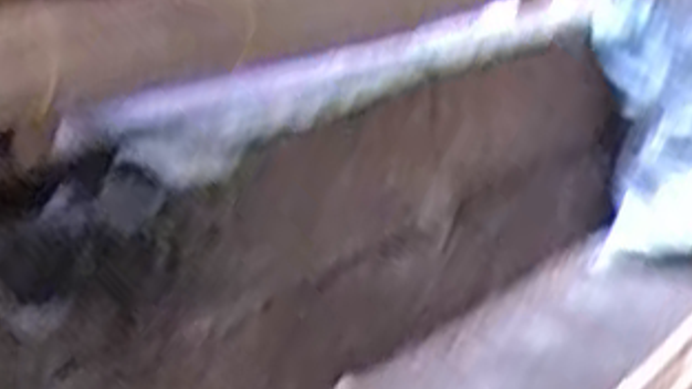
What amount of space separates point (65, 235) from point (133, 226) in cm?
7.2

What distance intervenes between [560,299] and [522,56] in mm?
319

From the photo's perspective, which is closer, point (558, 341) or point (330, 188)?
point (330, 188)

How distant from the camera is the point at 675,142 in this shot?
1.850 meters

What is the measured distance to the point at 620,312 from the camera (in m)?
1.768

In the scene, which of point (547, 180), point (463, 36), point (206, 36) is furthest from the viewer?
point (547, 180)

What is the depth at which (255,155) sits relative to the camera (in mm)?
1355

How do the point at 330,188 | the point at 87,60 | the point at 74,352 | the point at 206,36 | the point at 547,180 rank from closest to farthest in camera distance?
the point at 87,60 < the point at 206,36 < the point at 74,352 < the point at 330,188 < the point at 547,180

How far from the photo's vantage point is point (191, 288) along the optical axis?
1.301m

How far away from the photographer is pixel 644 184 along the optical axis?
188.7 centimetres

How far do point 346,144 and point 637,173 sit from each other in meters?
0.591

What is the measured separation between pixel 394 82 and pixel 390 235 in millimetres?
174

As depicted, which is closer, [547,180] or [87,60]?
[87,60]

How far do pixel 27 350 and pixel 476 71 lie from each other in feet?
2.423

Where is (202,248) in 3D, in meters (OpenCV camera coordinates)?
(-0.138, 0.052, 1.306)

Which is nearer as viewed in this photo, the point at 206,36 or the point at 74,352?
the point at 206,36

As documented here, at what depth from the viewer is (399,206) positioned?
5.058 ft

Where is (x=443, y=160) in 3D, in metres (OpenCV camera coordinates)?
(0.116, -0.041, 1.621)

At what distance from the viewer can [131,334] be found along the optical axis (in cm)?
125.6

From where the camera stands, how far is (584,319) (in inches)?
68.34

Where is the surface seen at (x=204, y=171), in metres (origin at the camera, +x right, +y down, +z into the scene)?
(-0.136, -0.022, 1.303)

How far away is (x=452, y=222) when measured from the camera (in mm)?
1648

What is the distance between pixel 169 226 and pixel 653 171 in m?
0.848
